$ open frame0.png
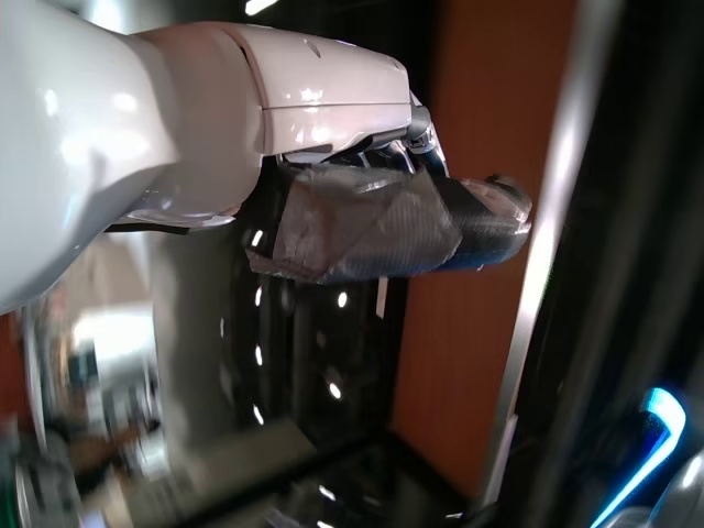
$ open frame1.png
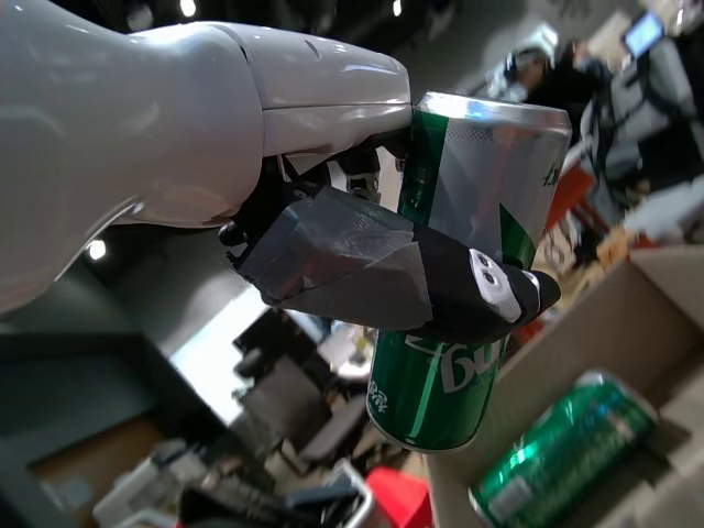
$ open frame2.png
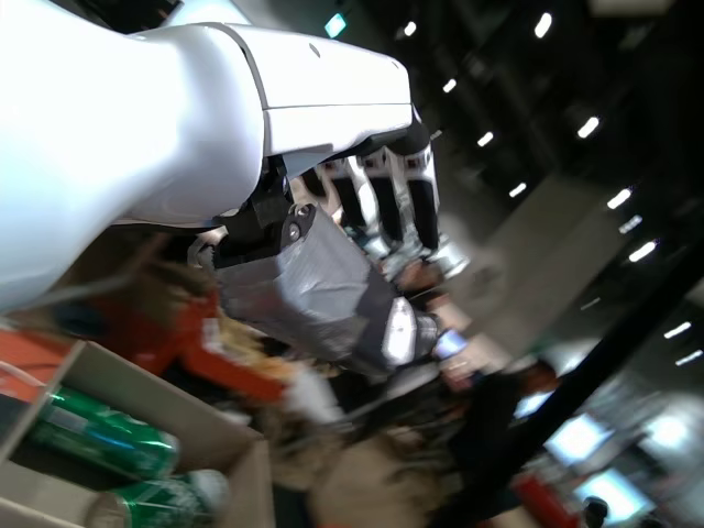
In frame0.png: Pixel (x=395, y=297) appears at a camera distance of 86.1 centimeters.
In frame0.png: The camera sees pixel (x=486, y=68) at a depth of 64.1 centimeters.
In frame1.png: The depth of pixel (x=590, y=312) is 34.3 centimeters.
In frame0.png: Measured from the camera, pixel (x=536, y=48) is 57.0 centimeters away.
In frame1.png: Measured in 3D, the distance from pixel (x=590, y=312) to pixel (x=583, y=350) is 3.0 centimeters.
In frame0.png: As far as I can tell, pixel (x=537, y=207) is 59.3 centimeters from the camera.
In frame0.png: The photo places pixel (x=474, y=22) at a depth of 64.9 centimeters.
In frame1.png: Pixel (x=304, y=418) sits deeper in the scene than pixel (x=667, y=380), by 256.3 centimeters.
